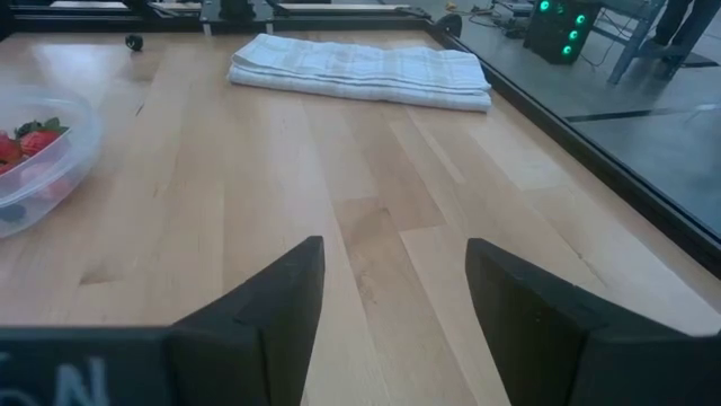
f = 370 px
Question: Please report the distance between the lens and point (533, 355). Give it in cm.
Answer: 7.2

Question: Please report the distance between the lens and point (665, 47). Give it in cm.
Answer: 296.3

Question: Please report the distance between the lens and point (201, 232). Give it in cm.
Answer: 28.8

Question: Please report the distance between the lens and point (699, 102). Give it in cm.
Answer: 266.7

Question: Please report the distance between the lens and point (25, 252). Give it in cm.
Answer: 26.1

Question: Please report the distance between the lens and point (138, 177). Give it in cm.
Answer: 33.2

